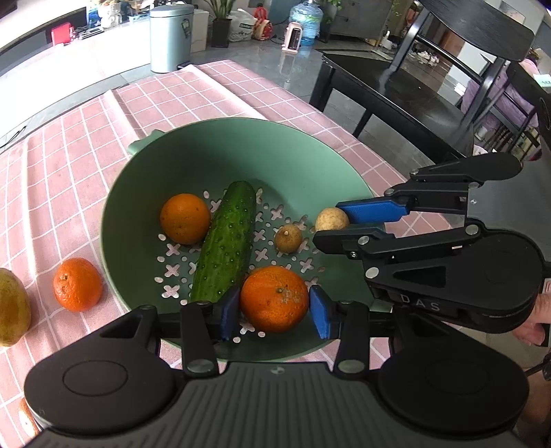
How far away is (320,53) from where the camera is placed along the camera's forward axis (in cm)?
182.1

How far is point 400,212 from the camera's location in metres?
0.159

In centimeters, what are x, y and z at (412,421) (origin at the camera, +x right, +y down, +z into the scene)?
(2.9, 4.1, 3.8)

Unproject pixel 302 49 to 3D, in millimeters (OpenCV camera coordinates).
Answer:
(214, -1531, 1776)

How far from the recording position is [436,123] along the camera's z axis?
1.522 feet

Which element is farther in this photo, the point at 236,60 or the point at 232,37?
the point at 232,37

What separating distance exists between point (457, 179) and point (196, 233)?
0.202 meters

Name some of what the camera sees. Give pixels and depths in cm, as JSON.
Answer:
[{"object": "cucumber", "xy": [227, 244], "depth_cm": 19.1}, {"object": "cloth", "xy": [62, 230], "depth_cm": 20.2}, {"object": "green bowl", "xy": [145, 193], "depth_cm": 18.4}]

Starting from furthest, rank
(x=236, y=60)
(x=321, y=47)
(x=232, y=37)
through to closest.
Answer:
(x=321, y=47) → (x=232, y=37) → (x=236, y=60)

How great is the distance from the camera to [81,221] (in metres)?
0.213

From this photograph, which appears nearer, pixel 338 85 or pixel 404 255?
pixel 404 255

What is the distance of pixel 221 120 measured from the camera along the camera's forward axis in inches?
8.18

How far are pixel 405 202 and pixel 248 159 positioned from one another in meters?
0.151

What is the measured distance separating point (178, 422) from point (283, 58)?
6.589 feet

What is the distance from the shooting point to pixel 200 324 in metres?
0.083

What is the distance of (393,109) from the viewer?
45.9 cm

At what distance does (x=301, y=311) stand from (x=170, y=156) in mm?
159

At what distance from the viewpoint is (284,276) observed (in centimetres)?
14.5
